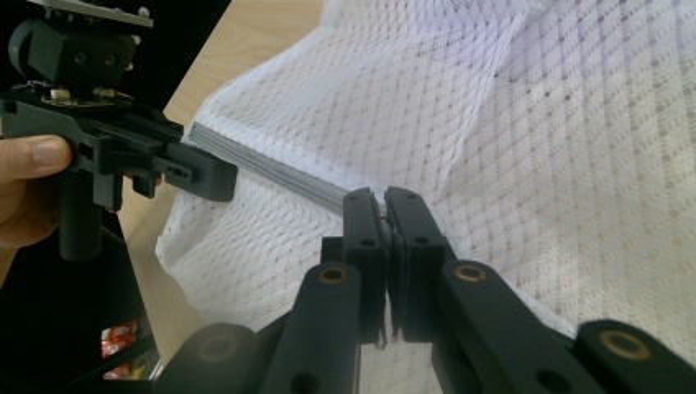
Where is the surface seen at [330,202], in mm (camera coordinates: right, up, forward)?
(-7, -2, 142)

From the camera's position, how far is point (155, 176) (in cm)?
17.7

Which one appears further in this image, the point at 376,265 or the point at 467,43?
the point at 467,43

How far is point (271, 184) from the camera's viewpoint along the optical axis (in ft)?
0.542

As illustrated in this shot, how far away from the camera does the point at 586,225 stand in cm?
11.8

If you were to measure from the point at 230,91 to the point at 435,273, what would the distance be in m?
0.157

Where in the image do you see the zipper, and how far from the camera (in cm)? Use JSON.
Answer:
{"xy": [271, 173], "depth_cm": 16.2}

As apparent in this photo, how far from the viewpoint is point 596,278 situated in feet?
0.370

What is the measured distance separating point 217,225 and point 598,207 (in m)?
0.159

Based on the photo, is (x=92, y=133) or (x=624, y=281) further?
(x=92, y=133)

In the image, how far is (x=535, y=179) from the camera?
0.131m

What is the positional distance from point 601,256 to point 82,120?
0.220 meters

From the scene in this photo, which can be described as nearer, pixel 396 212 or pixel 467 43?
pixel 396 212

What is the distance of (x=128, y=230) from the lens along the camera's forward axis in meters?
0.391

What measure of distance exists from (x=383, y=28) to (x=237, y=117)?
0.325 feet

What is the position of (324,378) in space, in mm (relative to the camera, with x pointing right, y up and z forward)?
(-3, -23, 46)

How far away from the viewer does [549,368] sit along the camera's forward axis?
0.045 meters

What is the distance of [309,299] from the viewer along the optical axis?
2.38 inches
